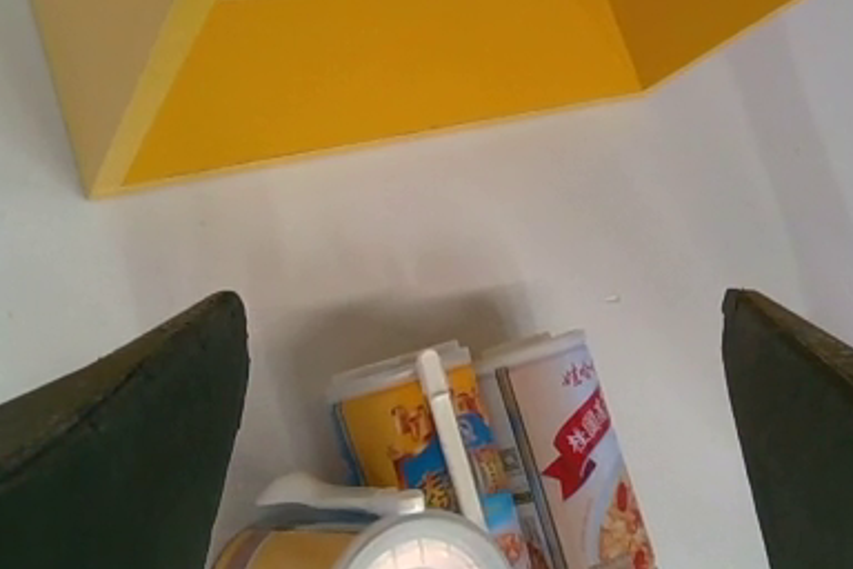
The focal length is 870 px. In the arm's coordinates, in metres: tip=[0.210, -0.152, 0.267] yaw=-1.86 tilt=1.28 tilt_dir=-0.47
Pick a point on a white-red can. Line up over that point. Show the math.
White-red can: at (580, 514)
Going straight down, the gripper lands at: (175, 439)
Error right in the picture ≈ 0.165 m
Error up in the picture ≈ -0.031 m
Picture right, in the arm's axes = (cos(yaw), sin(yaw)) = (cos(-1.86), sin(-1.86)) = (-0.285, -0.958)
Picture up, in the arm's axes = (-sin(yaw), cos(yaw)) = (0.958, -0.285)
Move = error right × picture right + error up × picture up = 0.165 × (-0.285, -0.958) + (-0.031) × (0.958, -0.285) = (-0.077, -0.149) m
Target = tip + move = (0.210, -0.152) + (-0.077, -0.149) = (0.133, -0.301) m
Length of the move = √((-0.077)² + (-0.149)²) = 0.168 m
Lined up before the move (within 0.02 m)? 0.168 ≥ 0.02, so no
